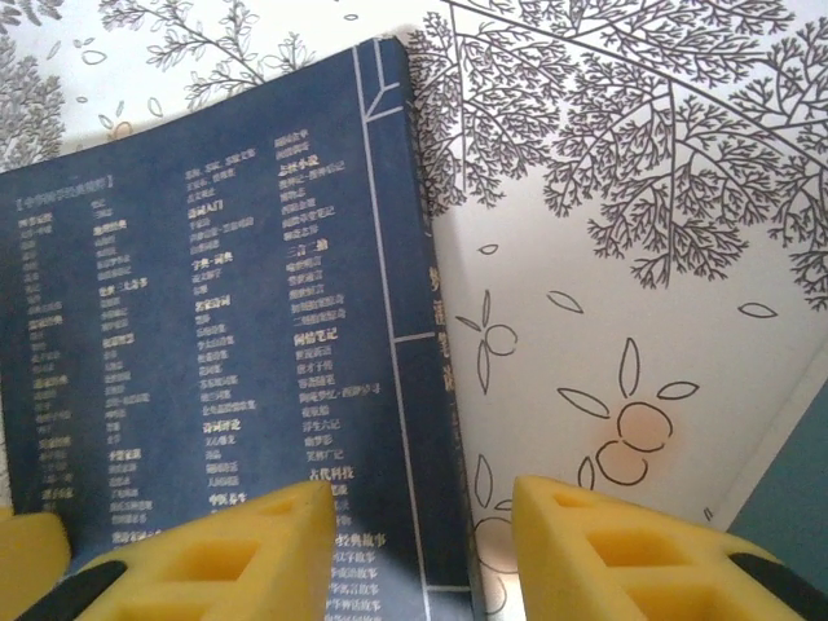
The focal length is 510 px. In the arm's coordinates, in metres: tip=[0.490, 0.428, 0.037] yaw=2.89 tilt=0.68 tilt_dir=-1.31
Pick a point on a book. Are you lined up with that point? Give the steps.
Book: pixel (223, 317)
Going straight down, the gripper lands at: (439, 493)
Offset right in the picture ≈ -0.054 m
Offset up in the picture ≈ 0.039 m
Picture right, in the arm's axes = (cos(yaw), sin(yaw)) = (cos(2.89), sin(2.89)) = (-0.969, 0.249)
Picture up, in the arm's axes = (-sin(yaw), cos(yaw)) = (-0.249, -0.969)
Move = offset right × picture right + offset up × picture up = -0.054 × (-0.969, 0.249) + 0.039 × (-0.249, -0.969) = (0.043, -0.051) m
Goal = tip + move = (0.490, 0.428) + (0.043, -0.051) = (0.533, 0.377) m
Length of the move = √(0.043² + (-0.051)²) = 0.067 m
Lined up (within 0.02 m)? 0.067 ≥ 0.02, so no
